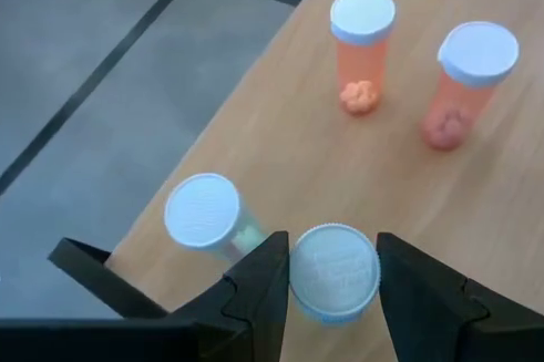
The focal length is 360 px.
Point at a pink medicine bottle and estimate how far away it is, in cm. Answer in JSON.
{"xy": [479, 51], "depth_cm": 13.2}
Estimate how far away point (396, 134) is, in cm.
19.0
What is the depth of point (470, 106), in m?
0.150
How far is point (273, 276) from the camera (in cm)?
7.6
